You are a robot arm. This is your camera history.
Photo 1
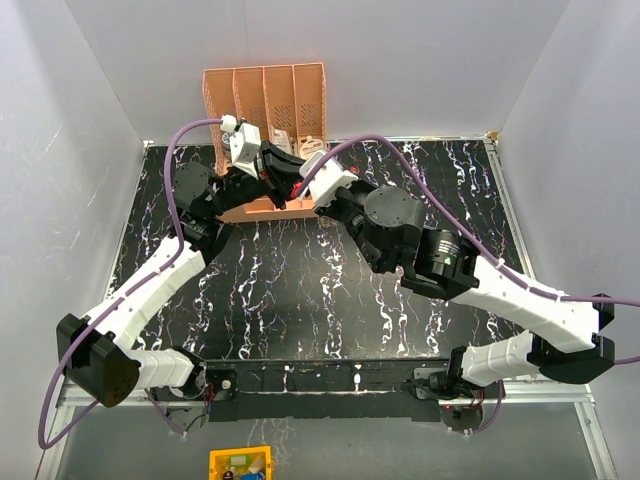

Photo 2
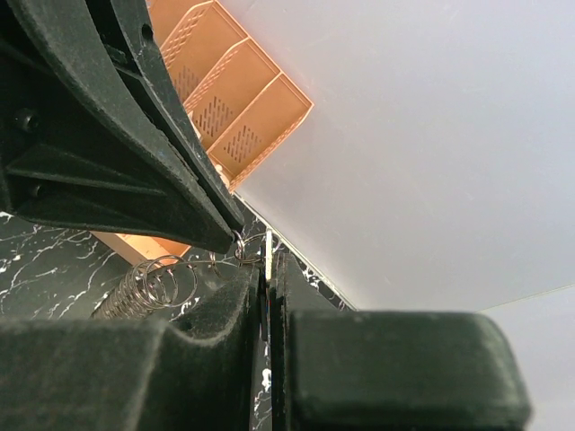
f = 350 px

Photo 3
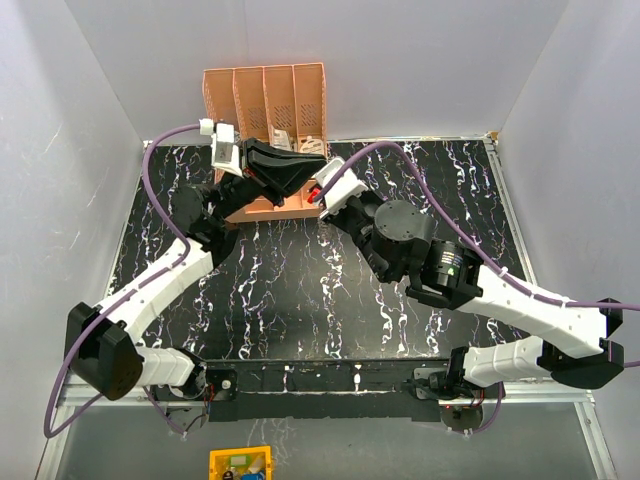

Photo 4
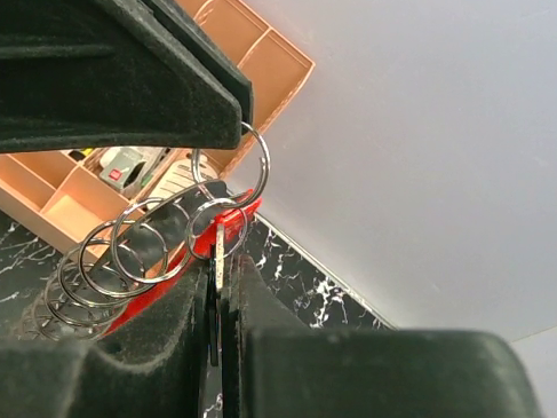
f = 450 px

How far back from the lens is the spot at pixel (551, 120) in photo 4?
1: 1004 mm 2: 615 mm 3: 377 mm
2
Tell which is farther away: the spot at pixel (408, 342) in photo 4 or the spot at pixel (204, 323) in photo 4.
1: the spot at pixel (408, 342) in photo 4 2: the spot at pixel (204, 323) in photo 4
2
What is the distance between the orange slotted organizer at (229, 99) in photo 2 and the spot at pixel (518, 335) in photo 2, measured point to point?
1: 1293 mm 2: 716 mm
2
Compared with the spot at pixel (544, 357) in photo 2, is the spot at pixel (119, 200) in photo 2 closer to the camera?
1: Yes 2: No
1
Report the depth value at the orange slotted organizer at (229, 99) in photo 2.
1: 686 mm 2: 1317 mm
1
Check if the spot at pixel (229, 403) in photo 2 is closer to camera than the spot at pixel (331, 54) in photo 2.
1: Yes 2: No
1
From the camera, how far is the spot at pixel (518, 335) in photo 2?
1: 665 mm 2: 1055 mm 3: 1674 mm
1
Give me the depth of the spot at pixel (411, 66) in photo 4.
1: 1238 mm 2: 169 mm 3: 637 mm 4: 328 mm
3
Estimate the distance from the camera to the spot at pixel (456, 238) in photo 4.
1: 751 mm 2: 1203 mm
1
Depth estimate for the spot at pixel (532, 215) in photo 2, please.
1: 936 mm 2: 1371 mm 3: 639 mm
3
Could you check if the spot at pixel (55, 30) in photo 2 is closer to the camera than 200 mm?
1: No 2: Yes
2
